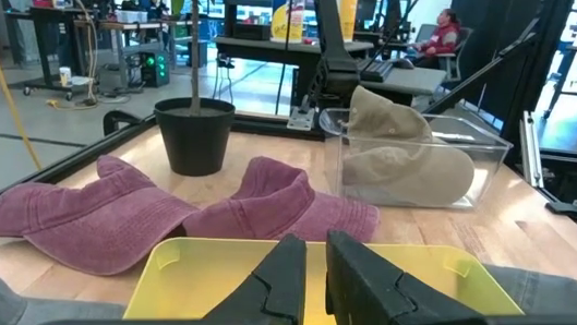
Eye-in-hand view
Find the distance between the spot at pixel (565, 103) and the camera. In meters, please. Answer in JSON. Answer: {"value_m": 4.042}
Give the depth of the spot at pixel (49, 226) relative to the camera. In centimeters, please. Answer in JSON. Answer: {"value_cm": 34.5}
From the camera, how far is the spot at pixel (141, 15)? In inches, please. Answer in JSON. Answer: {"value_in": 175.5}
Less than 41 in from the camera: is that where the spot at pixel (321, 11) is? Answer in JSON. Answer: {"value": true}
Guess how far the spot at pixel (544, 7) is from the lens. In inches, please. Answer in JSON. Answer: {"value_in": 25.5}
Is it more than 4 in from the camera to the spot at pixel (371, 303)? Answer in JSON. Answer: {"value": false}
